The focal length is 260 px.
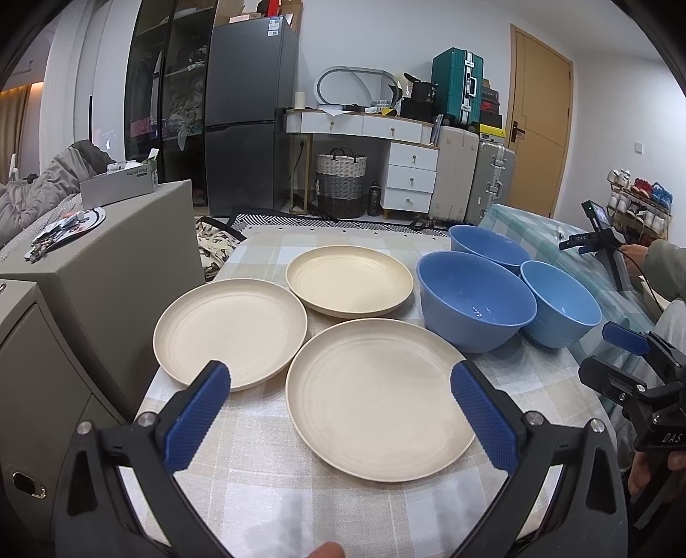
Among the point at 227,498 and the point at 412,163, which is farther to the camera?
the point at 412,163

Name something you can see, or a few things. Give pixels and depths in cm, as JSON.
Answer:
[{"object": "checked tablecloth", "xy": [266, 481], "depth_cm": 16.9}]

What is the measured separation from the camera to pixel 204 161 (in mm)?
1492

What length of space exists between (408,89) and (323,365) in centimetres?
200.3

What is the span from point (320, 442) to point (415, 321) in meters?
0.220

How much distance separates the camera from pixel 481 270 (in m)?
0.357

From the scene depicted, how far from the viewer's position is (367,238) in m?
0.581

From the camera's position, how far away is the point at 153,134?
1.352 m

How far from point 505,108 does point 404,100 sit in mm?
1145

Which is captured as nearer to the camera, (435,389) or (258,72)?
(435,389)

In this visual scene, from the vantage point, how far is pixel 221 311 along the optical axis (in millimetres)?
344

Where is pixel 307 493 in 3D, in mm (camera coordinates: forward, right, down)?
(165, -27, 171)

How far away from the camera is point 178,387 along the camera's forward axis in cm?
23.3

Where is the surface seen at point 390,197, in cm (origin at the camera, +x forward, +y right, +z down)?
(171.9, 34.4, -59.9)

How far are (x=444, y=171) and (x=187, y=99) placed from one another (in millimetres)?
1922

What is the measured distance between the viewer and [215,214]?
1704 mm

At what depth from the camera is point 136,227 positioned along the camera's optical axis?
1.097 feet

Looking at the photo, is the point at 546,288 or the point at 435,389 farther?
the point at 546,288
